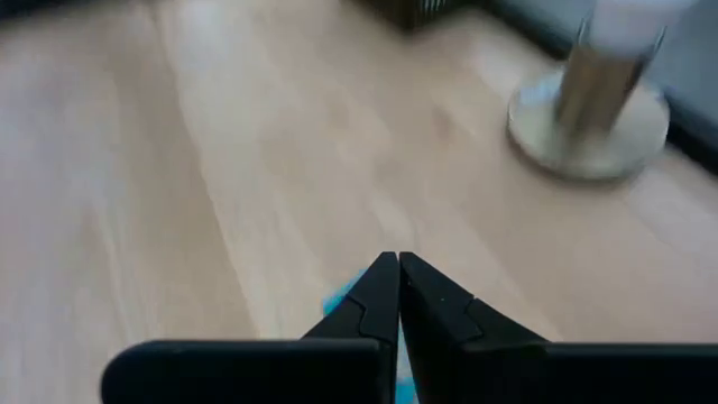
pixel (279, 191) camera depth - 10.0 inches
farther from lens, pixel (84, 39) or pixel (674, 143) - pixel (84, 39)
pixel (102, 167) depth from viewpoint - 10.8 inches
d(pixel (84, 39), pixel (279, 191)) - 12.1 inches
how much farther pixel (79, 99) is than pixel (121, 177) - 2.1 inches
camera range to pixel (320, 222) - 9.4 inches
